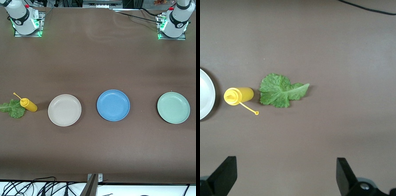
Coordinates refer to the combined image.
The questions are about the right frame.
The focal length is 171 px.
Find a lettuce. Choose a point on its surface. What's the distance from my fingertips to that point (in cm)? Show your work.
Where the fingertips would meet: pixel (288, 161), depth ≈ 16.4 cm
Lettuce: pixel (278, 91), depth ≈ 57.2 cm
Ahead = object depth - fingertip depth = 57.2 - 16.4 = 40.8 cm
Right of the fingertips ≈ -5.7 cm
Down from the fingertips ≈ -8.8 cm
Straight-line distance = √(ahead² + right² + down²) = √(40.8² + (-5.7)² + (-8.8)²) = 42.1 cm
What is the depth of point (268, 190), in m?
0.630
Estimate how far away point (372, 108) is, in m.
0.605
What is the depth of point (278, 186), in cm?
62.8
